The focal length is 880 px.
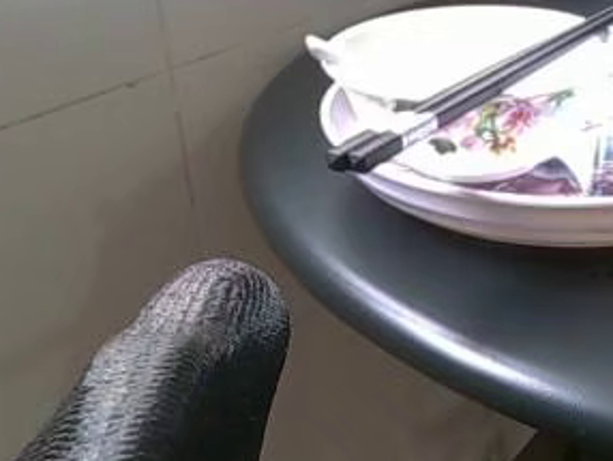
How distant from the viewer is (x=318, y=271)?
0.346 metres

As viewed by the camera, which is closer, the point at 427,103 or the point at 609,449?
the point at 609,449

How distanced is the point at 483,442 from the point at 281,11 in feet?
2.135

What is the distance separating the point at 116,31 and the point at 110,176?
0.276 feet

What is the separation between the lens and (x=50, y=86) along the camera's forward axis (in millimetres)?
490

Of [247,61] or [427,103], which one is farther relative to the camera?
[247,61]

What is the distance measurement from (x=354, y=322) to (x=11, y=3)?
26.0 cm

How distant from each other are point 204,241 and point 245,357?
52.0 cm

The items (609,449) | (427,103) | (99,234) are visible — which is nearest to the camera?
(609,449)

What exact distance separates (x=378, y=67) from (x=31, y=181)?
0.670 feet

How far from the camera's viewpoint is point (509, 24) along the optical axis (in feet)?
1.409

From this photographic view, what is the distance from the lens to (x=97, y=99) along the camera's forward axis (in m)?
0.514

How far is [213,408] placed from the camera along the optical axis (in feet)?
0.260

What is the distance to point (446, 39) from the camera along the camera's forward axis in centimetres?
43.0

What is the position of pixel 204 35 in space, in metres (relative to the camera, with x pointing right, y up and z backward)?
(-0.062, 0.122, -0.560)

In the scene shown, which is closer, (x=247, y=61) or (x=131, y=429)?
(x=131, y=429)

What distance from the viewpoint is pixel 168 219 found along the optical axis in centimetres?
57.6

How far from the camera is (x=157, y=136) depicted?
553 millimetres

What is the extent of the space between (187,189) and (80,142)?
0.289 feet

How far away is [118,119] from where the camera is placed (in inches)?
20.79

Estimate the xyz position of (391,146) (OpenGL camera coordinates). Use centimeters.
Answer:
(2.8, 2.7, -27.8)

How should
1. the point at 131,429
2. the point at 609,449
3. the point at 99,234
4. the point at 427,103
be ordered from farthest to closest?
the point at 99,234 > the point at 427,103 > the point at 609,449 > the point at 131,429

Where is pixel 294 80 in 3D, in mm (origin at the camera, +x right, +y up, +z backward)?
(-6, 94, -554)
